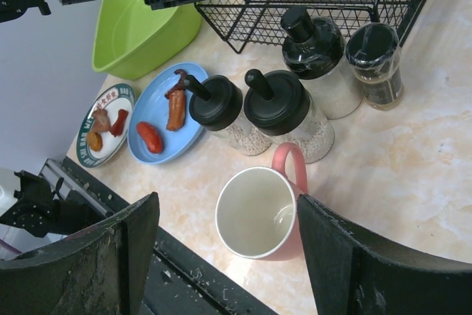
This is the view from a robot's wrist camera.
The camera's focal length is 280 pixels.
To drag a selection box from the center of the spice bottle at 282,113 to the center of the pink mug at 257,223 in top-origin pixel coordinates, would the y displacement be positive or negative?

positive

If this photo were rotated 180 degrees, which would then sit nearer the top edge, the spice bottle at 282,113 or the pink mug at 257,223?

the pink mug

